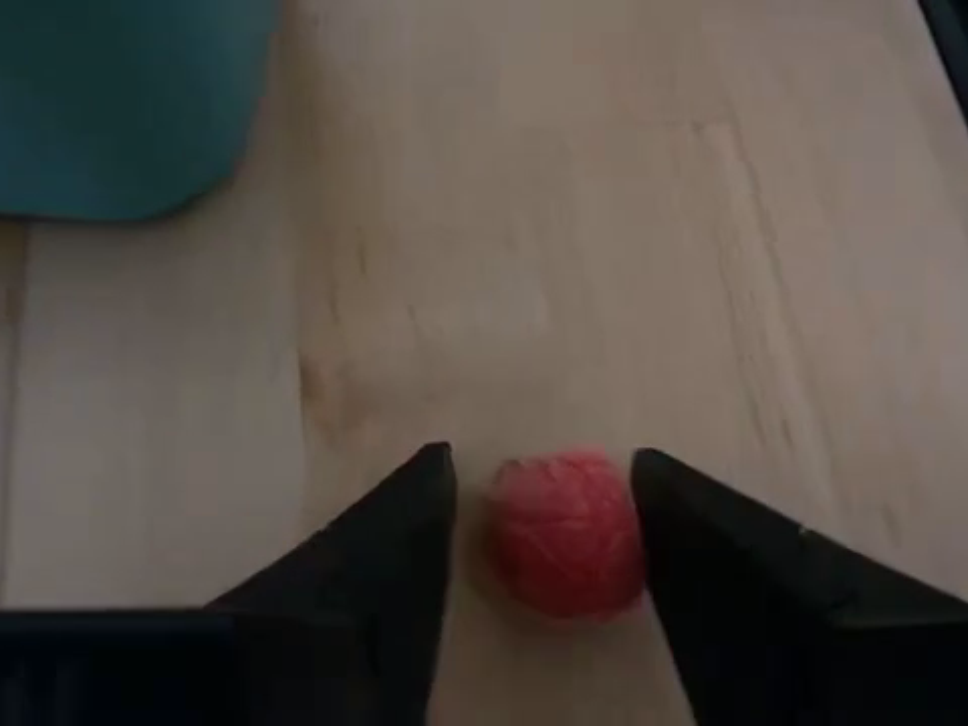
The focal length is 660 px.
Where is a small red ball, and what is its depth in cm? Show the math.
Location: (567, 535)
Edge pixels: (549, 454), (574, 617)
Size in the image = sqrt((574 - 549)^2 + (617 - 454)^2) = 165 px
Physical size: about 2.3 cm
Distance from the camera = focal length * physical size / size in the image = 660 * 2.3 / 165 = 9.2 cm
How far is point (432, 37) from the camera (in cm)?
13.6
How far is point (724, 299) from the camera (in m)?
0.127
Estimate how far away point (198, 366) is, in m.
0.110
